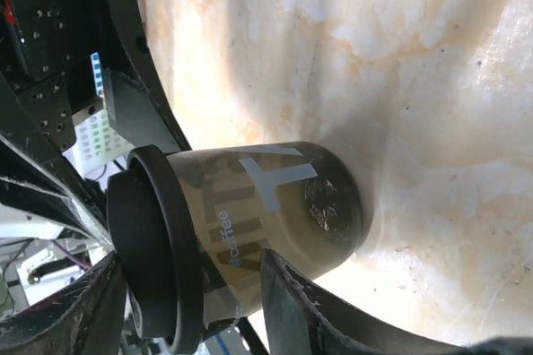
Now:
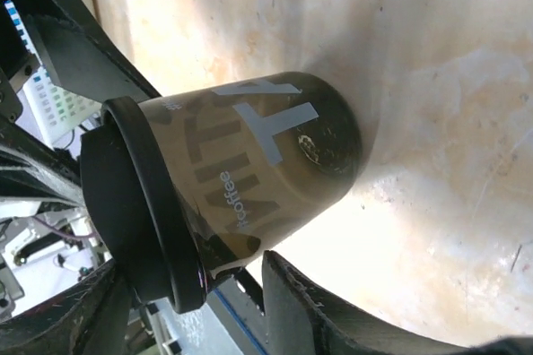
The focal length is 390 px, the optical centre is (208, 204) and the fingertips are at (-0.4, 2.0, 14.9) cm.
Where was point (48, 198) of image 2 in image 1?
[70, 226]
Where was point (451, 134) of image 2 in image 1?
[466, 236]
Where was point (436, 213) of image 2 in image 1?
[446, 310]
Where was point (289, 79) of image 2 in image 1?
[299, 146]
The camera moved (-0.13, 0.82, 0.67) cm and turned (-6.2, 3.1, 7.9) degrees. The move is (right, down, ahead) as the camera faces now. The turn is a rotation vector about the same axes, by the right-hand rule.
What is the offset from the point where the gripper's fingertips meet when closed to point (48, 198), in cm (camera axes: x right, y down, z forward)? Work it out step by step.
Match in image 1: (70, 226)
Lens distortion: small
Without the rotation = (70, 226) rotated by (6.2, -3.1, -7.9) degrees = (48, 204)
Parallax in y = 204 − 198 = 6 px, too small to triangulate
Estimated depth ≈ 18.4 cm
Right of the camera = (x − centre x) × depth / focal length = (48 − 208) × 18.4 / 390 = -7.5 cm
Down from the camera = (y − centre y) × depth / focal length = (198 − 204) × 18.4 / 390 = -0.3 cm
From the fingertips = (right, down, depth) − fingertips = (-7.5, -0.3, 18.4) − (-0.4, 2.0, 14.9) = (-7.1, -2.3, 3.5) cm
Is that point where the fingertips would close? no
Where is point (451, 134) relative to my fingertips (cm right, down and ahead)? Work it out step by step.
Match in image 1: (466, 236)
Lens distortion: small
Without the rotation = (466, 236) rotated by (6.2, -3.1, -7.9) degrees = (436, 160)
Parallax in y = 160 − 134 = 26 px
Pixels from centre = 160 − 204 = -44 px
Depth = (focal length × move down − pixels from centre × move ahead) / parallax = (390 × 0.82 − (-44) × 0.67) / 26 = (319.8 − (-29.48)) / 26 = 349.28 / 26 = 13.4 cm
Right of the camera = (x − centre x) × depth / focal length = (451 − 208) × 13.4 / 390 = 8.3 cm
Down from the camera = (y − centre y) × depth / focal length = (134 − 204) × 13.4 / 390 = -2.4 cm
From the fingertips = (right, down, depth) − fingertips = (8.3, -2.4, 13.4) − (-0.4, 2.0, 14.9) = (8.7, -4.4, -1.5) cm
Is that point where the fingertips would close? no
